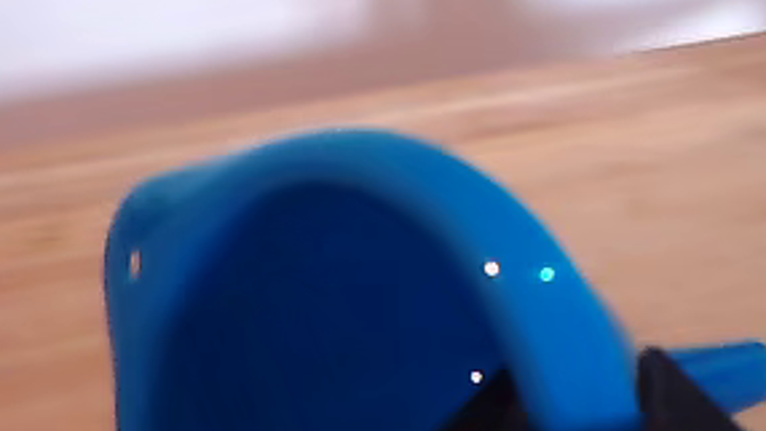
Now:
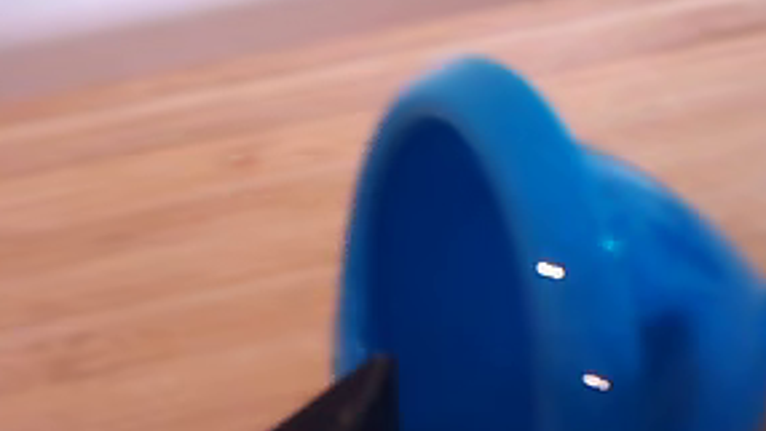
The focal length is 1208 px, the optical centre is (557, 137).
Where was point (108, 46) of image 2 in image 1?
out of view
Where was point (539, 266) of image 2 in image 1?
moved
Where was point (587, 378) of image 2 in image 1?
moved
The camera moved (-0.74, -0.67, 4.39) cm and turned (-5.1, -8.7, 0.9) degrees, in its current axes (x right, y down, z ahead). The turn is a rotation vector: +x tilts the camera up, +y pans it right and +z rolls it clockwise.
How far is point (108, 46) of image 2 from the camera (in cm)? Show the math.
In image 1: out of view, so can't triangulate
Estimated depth ≈ 48.7 cm
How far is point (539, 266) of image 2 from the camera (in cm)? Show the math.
In image 1: it moved, so can't triangulate
Estimated depth ≈ 14.0 cm
